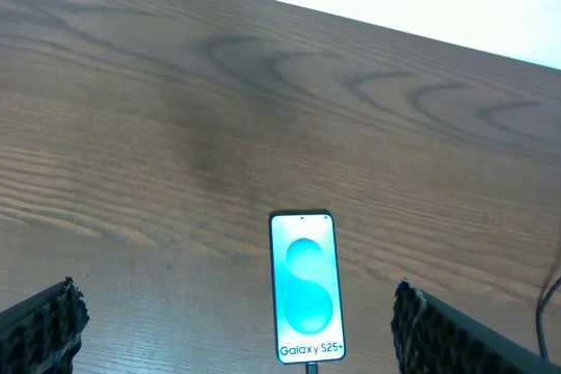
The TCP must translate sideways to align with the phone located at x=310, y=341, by 0.072 metres right.
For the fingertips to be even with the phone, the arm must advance 0.178 metres.
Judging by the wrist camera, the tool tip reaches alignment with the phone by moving down.
